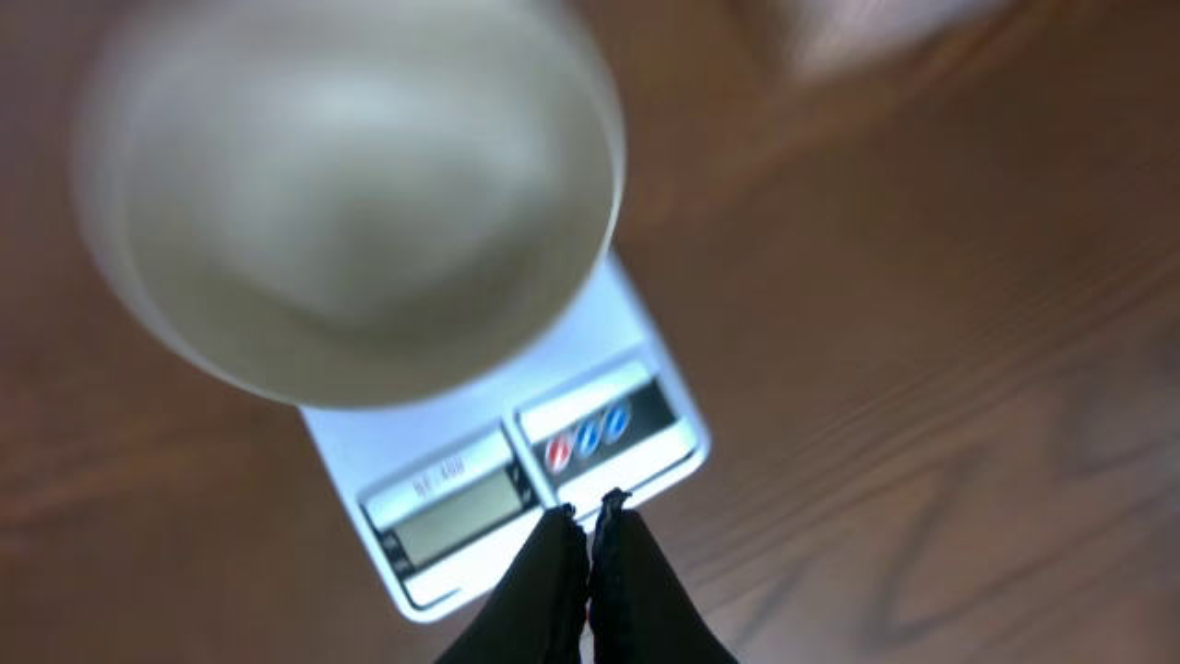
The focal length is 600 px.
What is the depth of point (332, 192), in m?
0.262
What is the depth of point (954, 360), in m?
0.319
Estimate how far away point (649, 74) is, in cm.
33.6
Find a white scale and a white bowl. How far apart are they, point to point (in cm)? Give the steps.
White scale: pixel (576, 425), depth ~ 27.1 cm
White bowl: pixel (351, 159), depth ~ 26.5 cm
Offset in the image plane ~ 15.5 cm
Depth offset = 27.1 - 26.5 = 0.6 cm
Total distance = sqrt(offset in the image plane**2 + depth offset**2) = sqrt(15.5**2 + 0.6**2) = 15.5 cm
